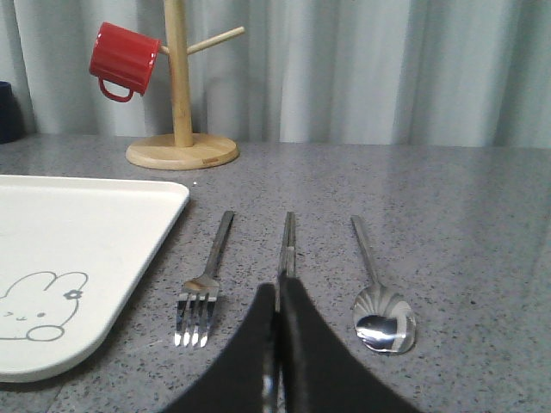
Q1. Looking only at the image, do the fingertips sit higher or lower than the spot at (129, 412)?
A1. The fingertips are higher in the image.

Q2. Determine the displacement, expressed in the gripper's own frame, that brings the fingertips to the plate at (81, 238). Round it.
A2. Move 16 cm to the left, 9 cm down and 22 cm forward.

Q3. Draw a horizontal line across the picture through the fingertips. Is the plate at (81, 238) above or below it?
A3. The plate at (81, 238) appears above the fingertips in the picture.

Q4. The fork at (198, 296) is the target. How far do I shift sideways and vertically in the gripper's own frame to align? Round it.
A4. The in-plane displacement from the gripper axis to the fork at (198, 296) amounts to 5 cm to the left and 8 cm down.

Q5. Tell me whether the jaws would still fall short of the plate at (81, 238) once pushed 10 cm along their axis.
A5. Yes

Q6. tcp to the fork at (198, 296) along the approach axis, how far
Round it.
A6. 13 cm along the approach axis.

